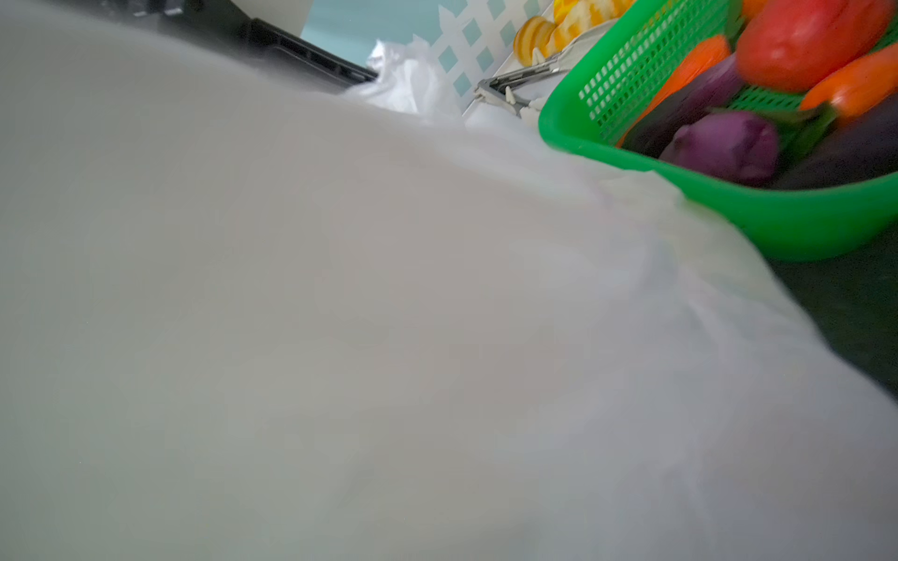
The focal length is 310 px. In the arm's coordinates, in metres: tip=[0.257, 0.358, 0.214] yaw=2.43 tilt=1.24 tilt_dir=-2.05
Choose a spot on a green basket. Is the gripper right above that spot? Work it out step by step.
Green basket: pixel (800, 225)
Spot straight below the gripper: (575, 498)
Error right in the image ≈ 0.142 m
Error up in the image ≈ 0.082 m
Image right, in the arm's axes = (cos(yaw), sin(yaw)) = (cos(2.43), sin(2.43)) = (-0.757, 0.653)
Image up, in the arm's axes = (-sin(yaw), cos(yaw)) = (-0.653, -0.757)
Move = error right * image right + error up * image up = 0.142 * (-0.757, 0.653) + 0.082 * (-0.653, -0.757) = (-0.161, 0.031) m
Target = tip + move = (0.257, 0.358) + (-0.161, 0.031) = (0.096, 0.389) m
Length of the move = sqrt((-0.161)^2 + 0.031^2) = 0.164 m
Lined up (within 0.02 m)? 0.164 >= 0.02, so no
